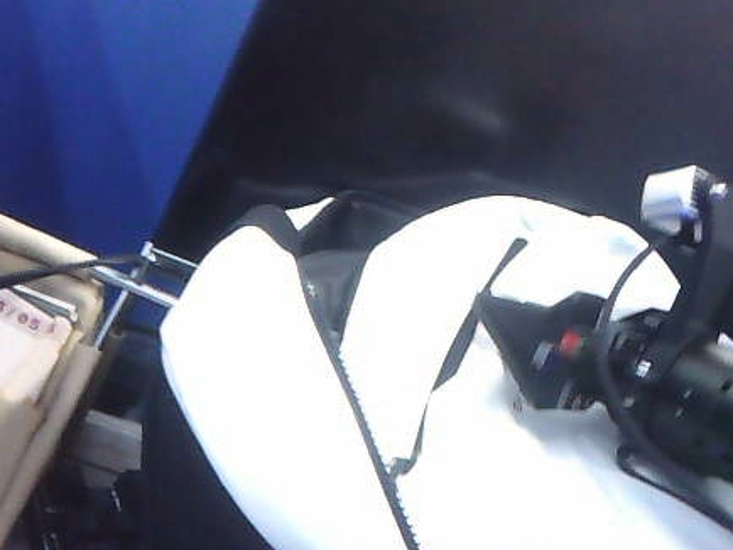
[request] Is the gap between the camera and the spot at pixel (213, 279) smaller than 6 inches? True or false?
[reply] False
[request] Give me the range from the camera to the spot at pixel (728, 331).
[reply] 23.9 inches or so.
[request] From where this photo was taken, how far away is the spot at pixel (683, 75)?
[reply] The spot at pixel (683, 75) sits about 20.5 inches away.
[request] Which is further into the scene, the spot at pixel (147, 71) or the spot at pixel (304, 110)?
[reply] My answer is the spot at pixel (147, 71).
